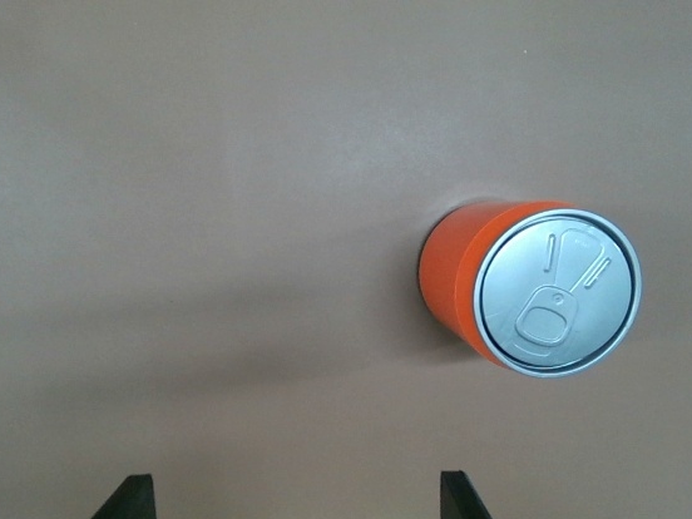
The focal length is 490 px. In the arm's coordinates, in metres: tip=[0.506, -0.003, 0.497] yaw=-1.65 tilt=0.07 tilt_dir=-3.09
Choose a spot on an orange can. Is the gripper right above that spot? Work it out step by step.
Orange can: at (530, 288)
Spot straight below the gripper: (315, 280)
Offset right in the image ≈ 0.208 m
Offset up in the image ≈ 0.016 m
Image right, in the arm's axes = (cos(yaw), sin(yaw)) = (cos(-1.65), sin(-1.65)) = (-0.079, -0.997)
Image up, in the arm's axes = (-sin(yaw), cos(yaw)) = (0.997, -0.079)
Move = offset right × image right + offset up × image up = 0.208 × (-0.079, -0.997) + 0.016 × (0.997, -0.079) = (0.000, -0.209) m
Goal = tip + move = (0.506, -0.003) + (0.000, -0.209) = (0.506, -0.212) m
Length of the move = √(0.000² + (-0.209)²) = 0.209 m
Lined up (within 0.02 m)? 0.209 ≥ 0.02, so no
